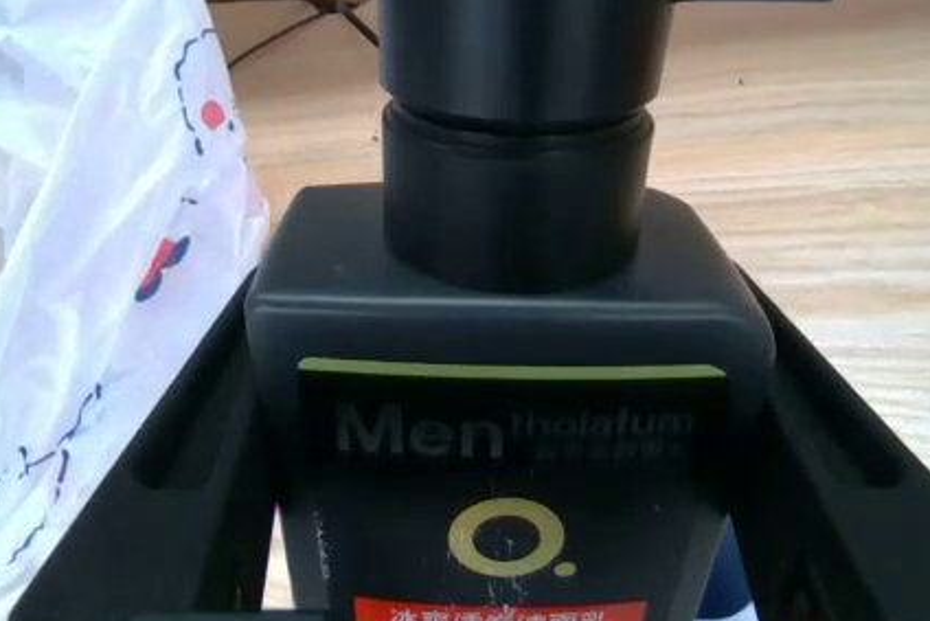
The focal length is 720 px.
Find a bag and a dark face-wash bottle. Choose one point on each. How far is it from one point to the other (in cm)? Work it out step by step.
Bag: pixel (3, 205), depth ≈ 36.8 cm
Dark face-wash bottle: pixel (512, 336), depth ≈ 8.1 cm
Gap across the image ≈ 24.3 cm
Depth gap = 36.8 − 8.1 = 28.7 cm
Straight-line distance = √(gap across the image² + depth gap²) = √(24.3² + 28.7²) = 37.6 cm
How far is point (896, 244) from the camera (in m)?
0.251
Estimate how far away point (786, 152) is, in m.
0.287
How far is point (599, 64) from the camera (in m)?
0.072
